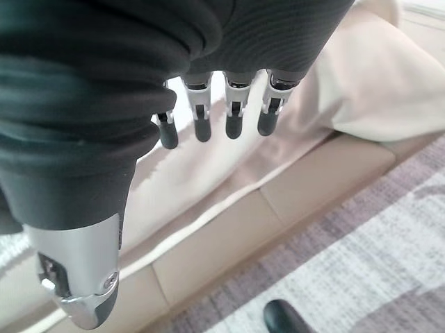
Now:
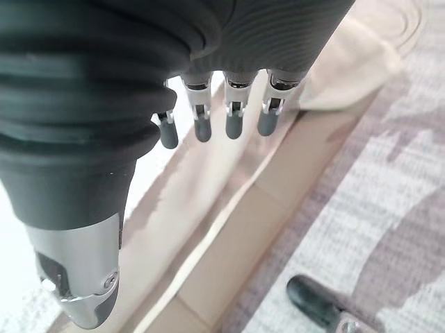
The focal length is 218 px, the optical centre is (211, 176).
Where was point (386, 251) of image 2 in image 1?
[389, 313]
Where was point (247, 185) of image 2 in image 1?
[250, 188]
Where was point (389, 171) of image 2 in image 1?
[424, 230]
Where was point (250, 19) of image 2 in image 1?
on the gripper
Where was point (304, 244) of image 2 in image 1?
[301, 272]
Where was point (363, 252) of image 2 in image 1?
[362, 304]
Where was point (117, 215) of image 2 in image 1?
on the gripper
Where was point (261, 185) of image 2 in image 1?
[266, 193]
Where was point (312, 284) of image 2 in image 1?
[293, 314]
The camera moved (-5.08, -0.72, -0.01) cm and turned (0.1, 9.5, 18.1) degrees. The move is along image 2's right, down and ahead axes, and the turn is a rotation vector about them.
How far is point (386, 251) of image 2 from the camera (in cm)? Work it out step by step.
In image 1: (389, 313)
Lens distortion: small
With the camera's turn undone = (389, 313) rotated by (-0.1, -9.5, -18.1) degrees = (364, 248)
Parallax in x = 364 − 386 = -22 px
Pixels from centre = 364 − 211 = 153 px
Depth = (focal length × move right − pixels from centre × move ahead) ÷ parallax = (218 × (-5.08) − 153 × (-0.01)) ÷ (-22) = (-1107.44 − (-1.53)) ÷ (-22) = -1105.91 ÷ (-22) = 50.3 cm
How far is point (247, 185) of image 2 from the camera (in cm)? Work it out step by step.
In image 1: (250, 188)
Lens distortion: small
With the camera's turn undone = (250, 188) rotated by (-0.1, -9.5, -18.1) degrees = (216, 181)
Parallax in x = 216 − 247 = -31 px
Pixels from centre = 216 − 211 = 5 px
Depth = (focal length × move right − pixels from centre × move ahead) ÷ parallax = (218 × (-5.08) − 5 × (-0.01)) ÷ (-31) = (-1107.44 − (-0.05)) ÷ (-31) = -1107.39 ÷ (-31) = 35.7 cm
